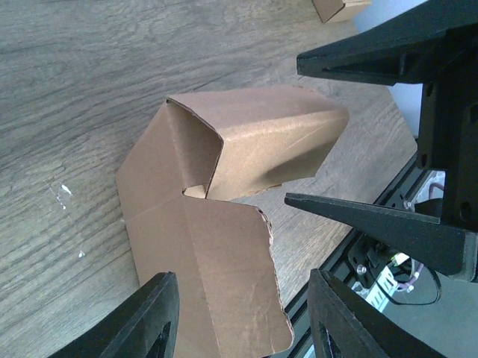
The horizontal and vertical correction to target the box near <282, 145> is 2.0 centimetres to the right and 2.5 centimetres up.
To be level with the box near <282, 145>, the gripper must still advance 7.2 centimetres.
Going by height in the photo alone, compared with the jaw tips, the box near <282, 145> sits higher.
